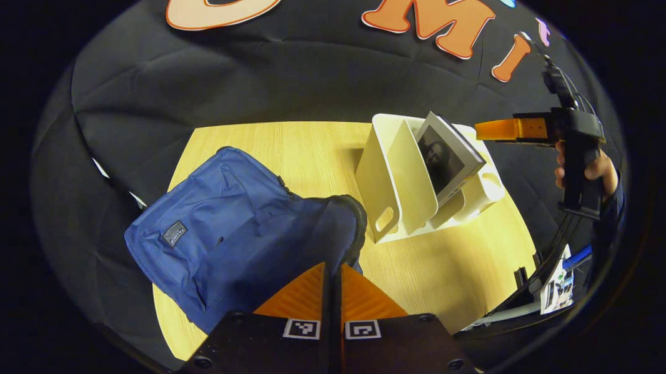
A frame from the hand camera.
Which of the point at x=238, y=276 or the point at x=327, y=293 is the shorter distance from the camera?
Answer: point at x=327, y=293
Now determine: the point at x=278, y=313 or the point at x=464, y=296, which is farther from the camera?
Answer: point at x=464, y=296
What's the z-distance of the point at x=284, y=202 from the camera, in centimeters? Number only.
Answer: 32.8
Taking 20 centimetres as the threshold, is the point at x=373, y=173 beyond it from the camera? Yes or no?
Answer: Yes.
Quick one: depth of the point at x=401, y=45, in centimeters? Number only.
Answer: 35.5
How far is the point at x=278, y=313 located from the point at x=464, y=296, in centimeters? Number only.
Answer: 50.9
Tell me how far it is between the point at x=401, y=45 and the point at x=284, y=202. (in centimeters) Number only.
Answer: 49.5
